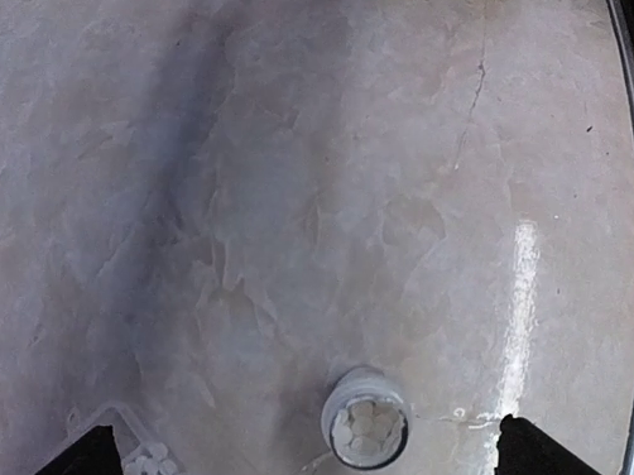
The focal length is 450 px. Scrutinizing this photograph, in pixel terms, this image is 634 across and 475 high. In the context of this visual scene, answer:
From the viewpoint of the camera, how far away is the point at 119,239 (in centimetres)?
21.9

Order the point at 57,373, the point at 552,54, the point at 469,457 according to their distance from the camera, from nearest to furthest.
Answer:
the point at 469,457, the point at 57,373, the point at 552,54

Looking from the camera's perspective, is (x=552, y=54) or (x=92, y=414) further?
(x=552, y=54)

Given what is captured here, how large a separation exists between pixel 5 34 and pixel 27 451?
32.4 cm

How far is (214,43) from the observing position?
25.1 centimetres

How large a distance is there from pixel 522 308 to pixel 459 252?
4.0 centimetres

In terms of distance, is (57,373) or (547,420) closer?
(547,420)

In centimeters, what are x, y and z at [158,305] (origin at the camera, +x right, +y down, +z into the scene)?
(-7.7, 3.3, 20.7)

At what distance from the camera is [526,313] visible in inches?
7.46

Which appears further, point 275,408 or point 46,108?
point 46,108

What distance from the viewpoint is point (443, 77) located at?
0.23m

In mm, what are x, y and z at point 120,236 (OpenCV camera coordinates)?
(-103, 0, 220)

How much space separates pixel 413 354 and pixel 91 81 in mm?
252

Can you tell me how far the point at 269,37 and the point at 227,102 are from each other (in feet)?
0.17

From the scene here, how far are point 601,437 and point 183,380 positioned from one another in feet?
0.66

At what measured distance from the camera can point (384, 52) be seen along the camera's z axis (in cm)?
23.7

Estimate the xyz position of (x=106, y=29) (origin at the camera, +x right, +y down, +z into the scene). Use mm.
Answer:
(-148, -147, 268)

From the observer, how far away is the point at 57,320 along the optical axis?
20.9cm

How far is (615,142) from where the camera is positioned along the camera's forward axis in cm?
20.9

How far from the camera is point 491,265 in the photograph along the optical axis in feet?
0.65

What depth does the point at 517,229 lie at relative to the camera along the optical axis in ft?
0.66

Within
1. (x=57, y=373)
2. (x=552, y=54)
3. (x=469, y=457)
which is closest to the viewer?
(x=469, y=457)

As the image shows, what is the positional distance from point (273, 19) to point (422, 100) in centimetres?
10.6
